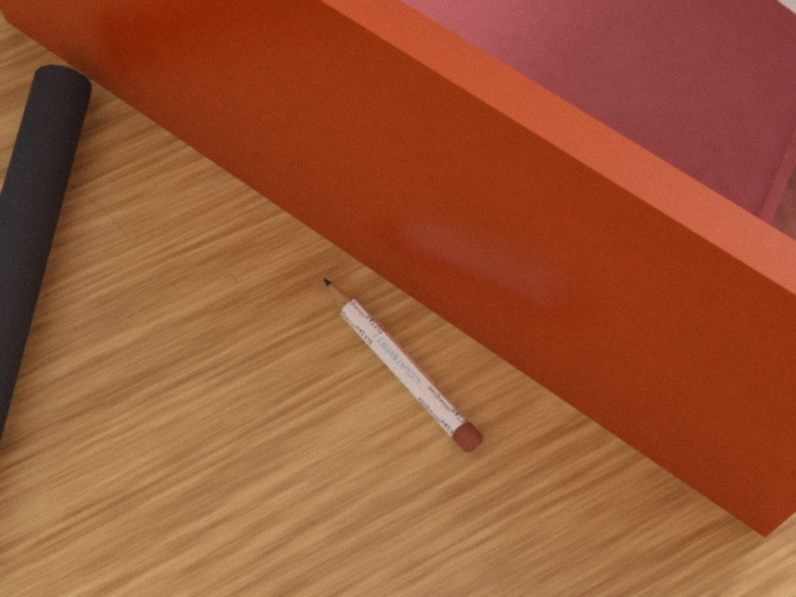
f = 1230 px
Q1. Based on this photo, what's the distance between the pencil seen at 406,370 and point 582,145? Round it.
A1. approximately 17 centimetres

Q2. Guess how far the pencil seen at 406,370 is from the lens. Round it.
A2. approximately 49 centimetres

Q3. Find the distance between point 582,145 and the camera. Round it.
A3. approximately 34 centimetres

Q4. Okay, point 302,33 versus point 392,253: which one's closer to the camera?
A4. point 302,33

Q5. What's the distance to point 609,42 from the camera position? Round it.
A5. approximately 55 centimetres

Q6. In the actual world, point 655,395 is how far from point 171,109? Round it.
A6. approximately 23 centimetres

